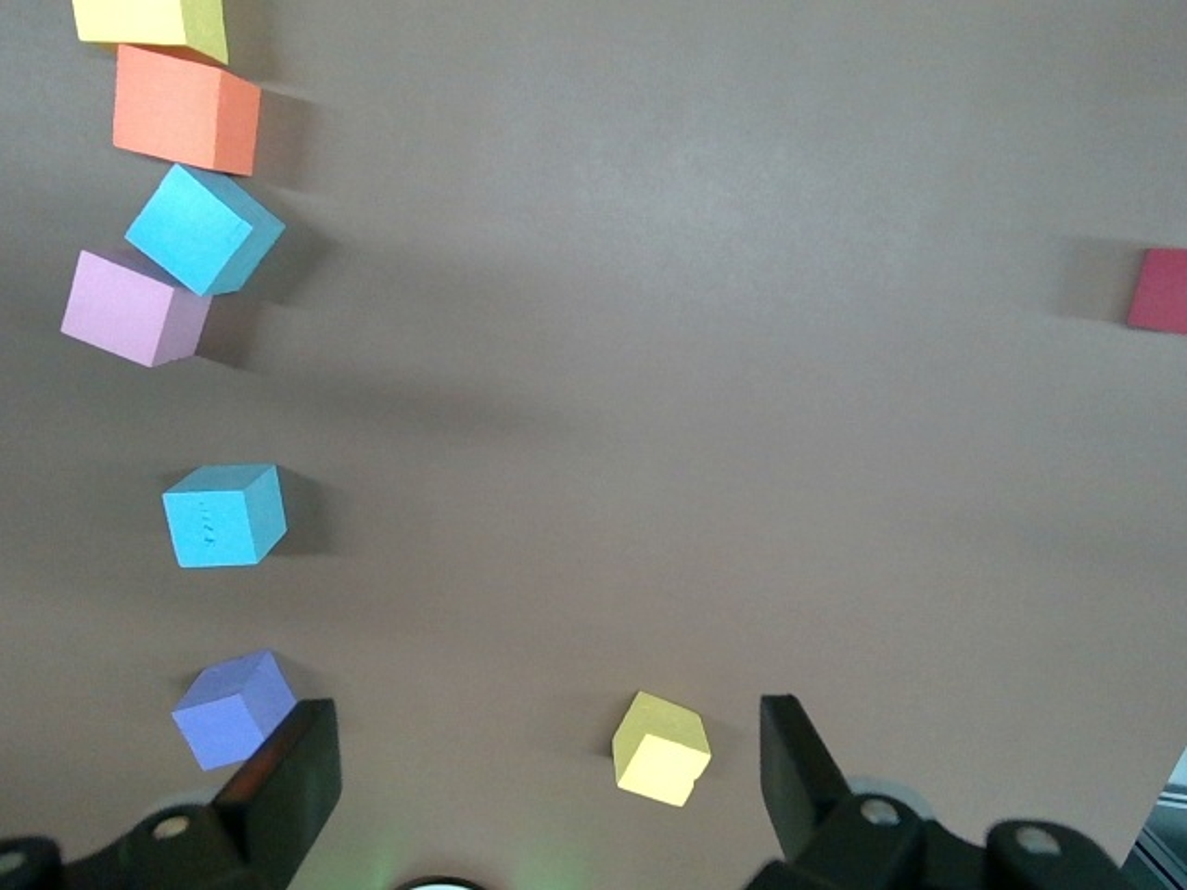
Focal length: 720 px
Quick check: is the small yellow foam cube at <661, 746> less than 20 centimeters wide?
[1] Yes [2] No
[1] Yes
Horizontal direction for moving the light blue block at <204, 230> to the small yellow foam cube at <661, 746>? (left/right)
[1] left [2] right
[2] right
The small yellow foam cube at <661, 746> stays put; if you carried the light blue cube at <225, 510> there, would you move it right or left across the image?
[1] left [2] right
[2] right
